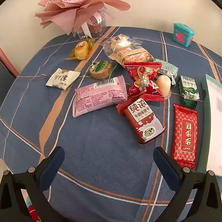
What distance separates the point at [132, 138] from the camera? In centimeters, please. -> About 16.9 cm.
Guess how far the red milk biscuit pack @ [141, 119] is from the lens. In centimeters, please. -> About 15.6 cm.
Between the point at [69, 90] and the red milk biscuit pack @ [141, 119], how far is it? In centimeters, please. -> About 17.8 cm.
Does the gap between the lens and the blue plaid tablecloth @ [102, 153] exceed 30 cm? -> No.
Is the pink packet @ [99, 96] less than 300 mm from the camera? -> Yes.
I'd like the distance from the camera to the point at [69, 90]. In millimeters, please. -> About 236 mm.
